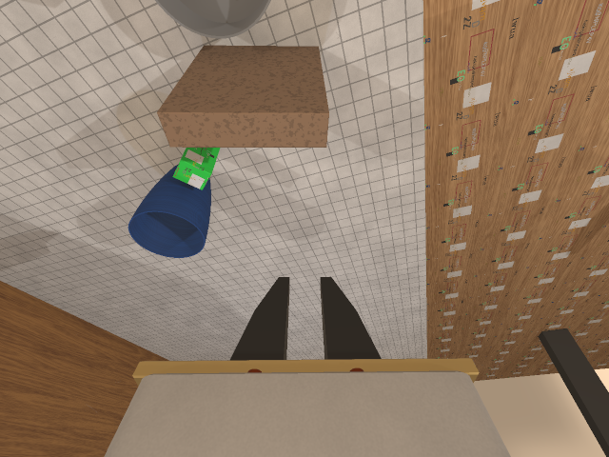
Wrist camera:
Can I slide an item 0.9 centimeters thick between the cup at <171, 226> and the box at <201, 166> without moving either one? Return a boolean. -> true
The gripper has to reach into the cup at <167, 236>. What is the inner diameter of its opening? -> about 9.1 centimeters
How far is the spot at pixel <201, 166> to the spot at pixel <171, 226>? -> about 13.6 centimeters
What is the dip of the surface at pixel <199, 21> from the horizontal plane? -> about 84°
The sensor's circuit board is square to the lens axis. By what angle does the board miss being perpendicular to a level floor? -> about 42°
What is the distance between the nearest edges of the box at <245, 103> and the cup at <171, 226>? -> about 12.5 centimeters
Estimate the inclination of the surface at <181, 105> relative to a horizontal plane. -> about 90°
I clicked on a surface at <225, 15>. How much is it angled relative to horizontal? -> about 0°
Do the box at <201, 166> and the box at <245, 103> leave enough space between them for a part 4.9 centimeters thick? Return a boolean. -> true
